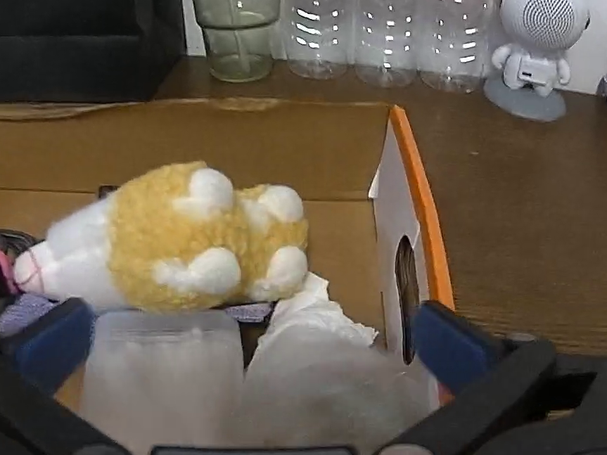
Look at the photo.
est. length of the plush toy:
129 mm
the plush toy width (real):
56 mm
the plush toy depth (from camera):
191 mm
